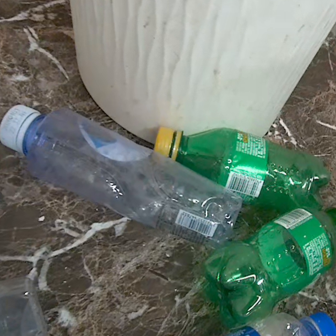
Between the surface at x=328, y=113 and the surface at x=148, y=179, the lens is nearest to the surface at x=148, y=179.
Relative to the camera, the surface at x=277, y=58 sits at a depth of 0.30 metres.
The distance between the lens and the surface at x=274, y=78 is 0.32 metres.
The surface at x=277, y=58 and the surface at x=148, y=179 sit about 0.14 metres from each other.
